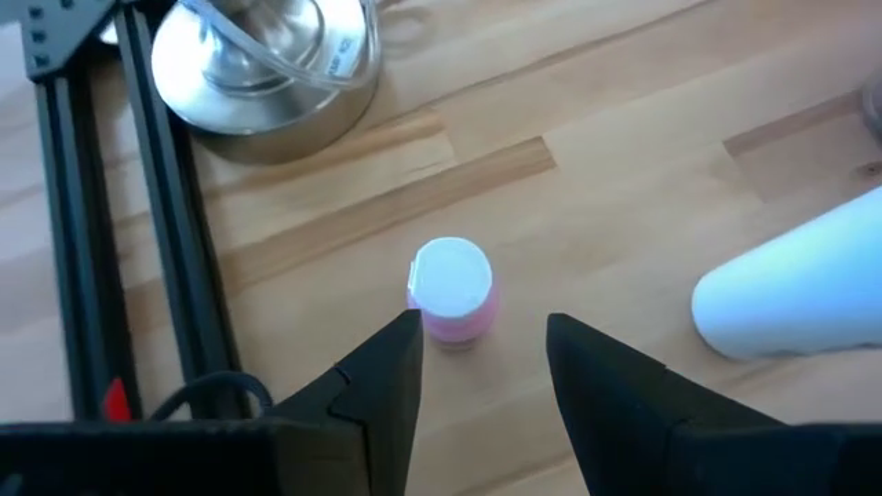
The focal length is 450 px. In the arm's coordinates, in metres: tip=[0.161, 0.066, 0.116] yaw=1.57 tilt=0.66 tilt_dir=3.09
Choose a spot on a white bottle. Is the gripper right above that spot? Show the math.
White bottle: pixel (800, 281)
Spot straight below the gripper: (457, 365)
Gap right in the image ≈ 0.116 m
Gap up in the image ≈ 0.022 m
Image right, in the arm's axes = (cos(yaw), sin(yaw)) = (cos(1.57), sin(1.57)) = (0.001, 1.000)
Image up, in the arm's axes = (-sin(yaw), cos(yaw)) = (-1.000, 0.001)
Move = gap right × image right + gap up × image up = 0.116 × (0.001, 1.000) + 0.022 × (-1.000, 0.001) = (-0.022, 0.116) m
Goal = tip + move = (0.161, 0.066) + (-0.022, 0.116) = (0.139, 0.182) m
Distance to move = √((-0.022)² + 0.116²) = 0.118 m
Lined up (within 0.02 m)? 0.118 ≥ 0.02, so no
